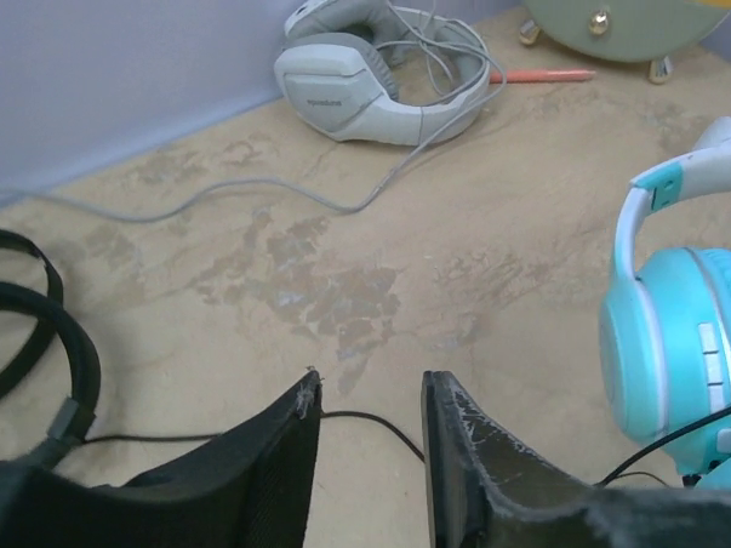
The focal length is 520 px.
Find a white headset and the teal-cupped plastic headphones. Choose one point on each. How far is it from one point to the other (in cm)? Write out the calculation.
White headset: pixel (332, 72), depth: about 45.3 cm
Teal-cupped plastic headphones: pixel (692, 342), depth: about 17.6 cm
Offset in the image plane: about 26.7 cm
Depth offset = 45.3 - 17.6 = 27.7 cm
Total distance = sqrt(offset in the image plane^2 + depth offset^2) = sqrt(26.7^2 + 27.7^2) = 38.5 cm
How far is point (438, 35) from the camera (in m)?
0.553
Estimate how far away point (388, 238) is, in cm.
45.4
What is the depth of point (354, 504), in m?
0.332
